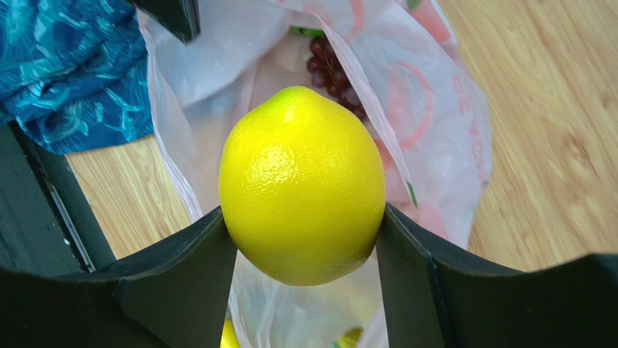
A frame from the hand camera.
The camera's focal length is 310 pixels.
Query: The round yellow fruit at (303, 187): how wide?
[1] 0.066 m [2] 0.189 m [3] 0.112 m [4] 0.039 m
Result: 1
